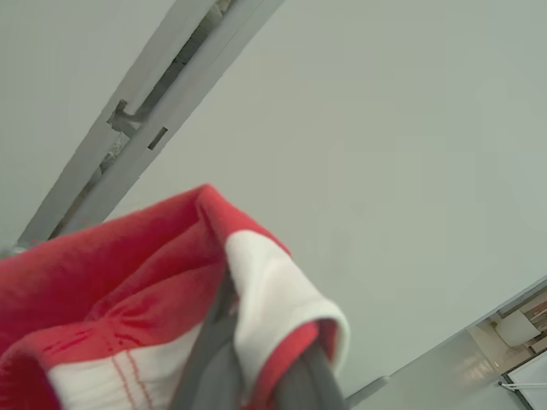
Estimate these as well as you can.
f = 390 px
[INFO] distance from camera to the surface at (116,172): 51.1cm.
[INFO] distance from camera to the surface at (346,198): 64.9cm.
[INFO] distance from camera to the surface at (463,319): 104.0cm.
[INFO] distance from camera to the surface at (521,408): 304.9cm.
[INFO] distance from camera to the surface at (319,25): 46.8cm.
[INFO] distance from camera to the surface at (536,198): 78.8cm.
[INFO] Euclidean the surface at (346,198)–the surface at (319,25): 27.5cm.
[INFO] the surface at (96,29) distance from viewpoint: 40.1cm.
